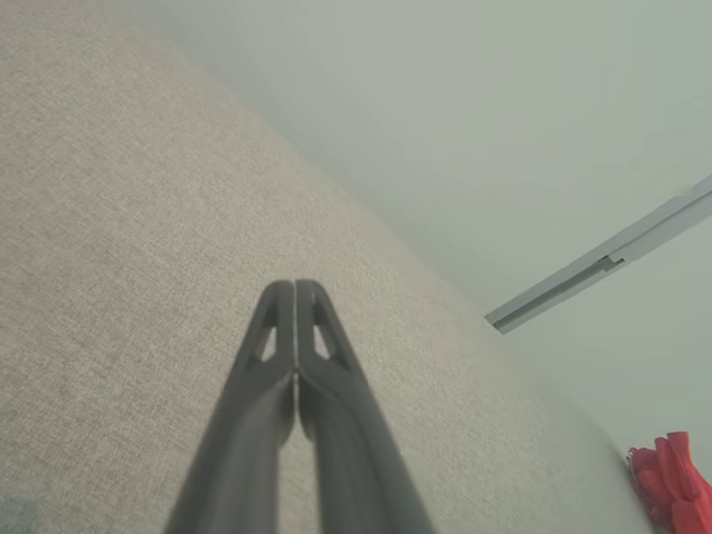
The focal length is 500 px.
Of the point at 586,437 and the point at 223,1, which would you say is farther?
the point at 223,1

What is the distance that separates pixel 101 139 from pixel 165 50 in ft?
0.54

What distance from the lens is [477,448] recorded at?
1.160ft

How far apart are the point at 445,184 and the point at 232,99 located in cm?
45.9

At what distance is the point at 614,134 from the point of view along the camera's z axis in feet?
2.48

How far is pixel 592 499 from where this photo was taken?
18.36 inches

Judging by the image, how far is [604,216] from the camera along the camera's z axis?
2.753 feet

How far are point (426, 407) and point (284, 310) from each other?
0.26 metres

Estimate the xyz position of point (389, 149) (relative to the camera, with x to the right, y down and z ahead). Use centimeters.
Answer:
(4.9, -18.0, 76.8)

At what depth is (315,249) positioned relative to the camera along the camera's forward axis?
1.153ft

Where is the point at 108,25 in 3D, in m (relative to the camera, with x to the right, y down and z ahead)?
(-0.177, -0.173, 0.333)

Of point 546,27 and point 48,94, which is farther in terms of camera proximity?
point 546,27

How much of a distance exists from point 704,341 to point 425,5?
79.4 cm

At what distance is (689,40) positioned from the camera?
0.68 meters

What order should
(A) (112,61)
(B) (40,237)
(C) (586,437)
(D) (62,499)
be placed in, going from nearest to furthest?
(D) (62,499) < (B) (40,237) < (A) (112,61) < (C) (586,437)

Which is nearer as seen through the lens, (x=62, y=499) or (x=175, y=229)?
(x=62, y=499)

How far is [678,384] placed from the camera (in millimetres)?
1037

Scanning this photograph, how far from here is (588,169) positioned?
790mm

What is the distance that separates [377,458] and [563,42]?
74.6cm

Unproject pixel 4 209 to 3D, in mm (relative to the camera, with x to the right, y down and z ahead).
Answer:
(-141, -23, 184)

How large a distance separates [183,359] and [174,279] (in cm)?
4.2

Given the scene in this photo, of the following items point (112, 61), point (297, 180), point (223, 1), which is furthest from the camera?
point (223, 1)

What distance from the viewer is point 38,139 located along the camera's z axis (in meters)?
0.22
